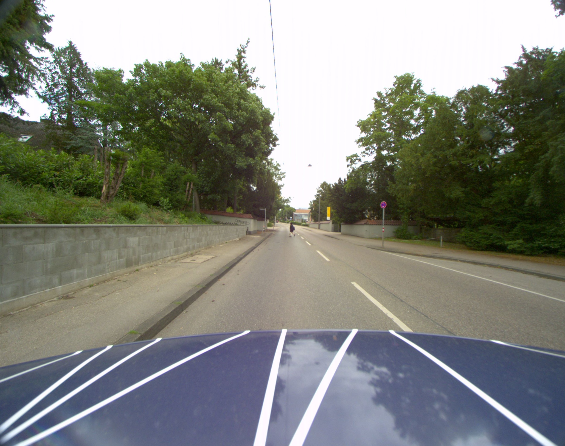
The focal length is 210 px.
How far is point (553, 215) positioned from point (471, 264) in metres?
7.15

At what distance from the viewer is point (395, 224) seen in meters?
22.3

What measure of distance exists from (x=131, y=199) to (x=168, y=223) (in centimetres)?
172

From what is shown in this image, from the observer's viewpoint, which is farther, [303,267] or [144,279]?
[303,267]

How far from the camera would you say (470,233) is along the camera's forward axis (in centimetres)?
1268

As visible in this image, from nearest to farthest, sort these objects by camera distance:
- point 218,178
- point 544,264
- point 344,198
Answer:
point 544,264
point 218,178
point 344,198

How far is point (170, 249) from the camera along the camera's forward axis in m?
7.14

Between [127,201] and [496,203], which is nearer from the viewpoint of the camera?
[127,201]

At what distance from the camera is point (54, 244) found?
3577mm

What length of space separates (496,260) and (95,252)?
1491 cm

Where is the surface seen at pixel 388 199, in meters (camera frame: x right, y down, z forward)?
(12.93, -2.92, 25.48)

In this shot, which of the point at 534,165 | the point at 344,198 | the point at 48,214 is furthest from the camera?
the point at 344,198

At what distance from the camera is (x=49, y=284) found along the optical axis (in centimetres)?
350

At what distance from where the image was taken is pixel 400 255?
1134cm

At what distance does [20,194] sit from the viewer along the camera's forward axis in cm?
529

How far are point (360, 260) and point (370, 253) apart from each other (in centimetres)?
276

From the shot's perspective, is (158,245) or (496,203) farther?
(496,203)

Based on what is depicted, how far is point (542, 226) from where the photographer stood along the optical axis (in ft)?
33.6

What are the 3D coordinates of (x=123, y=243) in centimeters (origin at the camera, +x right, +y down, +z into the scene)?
(-384, 50, 509)

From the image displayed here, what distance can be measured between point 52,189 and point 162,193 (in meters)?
4.73

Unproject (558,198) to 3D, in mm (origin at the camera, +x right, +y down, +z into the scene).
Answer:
(12468, -1109, 9316)

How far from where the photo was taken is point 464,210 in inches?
511

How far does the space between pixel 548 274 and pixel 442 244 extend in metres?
10.9
